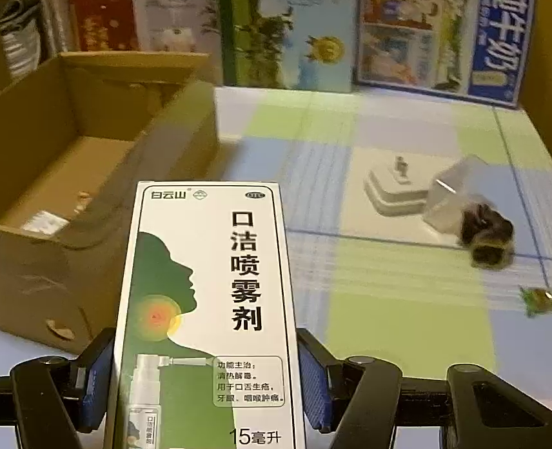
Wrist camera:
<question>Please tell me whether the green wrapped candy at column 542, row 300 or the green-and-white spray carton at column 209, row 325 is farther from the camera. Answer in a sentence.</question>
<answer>Out of the green wrapped candy at column 542, row 300 and the green-and-white spray carton at column 209, row 325, the one further from the camera is the green wrapped candy.</answer>
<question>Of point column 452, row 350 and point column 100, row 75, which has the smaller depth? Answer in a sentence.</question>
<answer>Between point column 452, row 350 and point column 100, row 75, the one that comes first in depth is point column 452, row 350.</answer>
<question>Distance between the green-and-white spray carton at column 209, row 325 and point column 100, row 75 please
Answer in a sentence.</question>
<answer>The green-and-white spray carton at column 209, row 325 and point column 100, row 75 are 53.4 cm apart.</answer>
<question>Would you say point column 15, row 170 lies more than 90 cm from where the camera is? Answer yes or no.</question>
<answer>No</answer>
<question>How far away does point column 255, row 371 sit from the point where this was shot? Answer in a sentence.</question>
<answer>The range from the camera to point column 255, row 371 is 12.0 cm.</answer>
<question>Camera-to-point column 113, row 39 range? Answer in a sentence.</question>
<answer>The picture puts point column 113, row 39 at a depth of 72.8 cm.</answer>
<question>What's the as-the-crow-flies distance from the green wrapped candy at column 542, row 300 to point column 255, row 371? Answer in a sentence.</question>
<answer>A string stretched from the green wrapped candy at column 542, row 300 to point column 255, row 371 would measure 40.3 cm.</answer>
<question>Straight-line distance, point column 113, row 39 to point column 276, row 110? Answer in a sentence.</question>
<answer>The real-world distance between point column 113, row 39 and point column 276, row 110 is approximately 30.4 cm.</answer>
